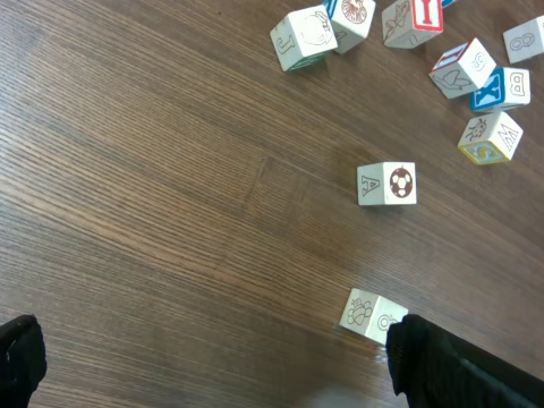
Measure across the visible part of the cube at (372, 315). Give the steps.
Physical size ≈ 3.0 cm
Opposite edges: (364, 335), (381, 296)
Size in pixels = √((381 - 364)² + (335 - 296)²) = 43 px
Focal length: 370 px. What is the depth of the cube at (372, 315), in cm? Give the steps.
Distance = focal length · physical size / size in pixels = 370 · 3.0 / 43 = 25.8 cm
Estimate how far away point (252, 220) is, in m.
0.26
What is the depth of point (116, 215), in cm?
22.8
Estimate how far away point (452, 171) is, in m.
0.32
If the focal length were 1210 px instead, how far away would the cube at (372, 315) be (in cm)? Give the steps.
Distance = focal length · physical size / size in pixels = 1210 · 3.0 / 43 = 84.4 cm
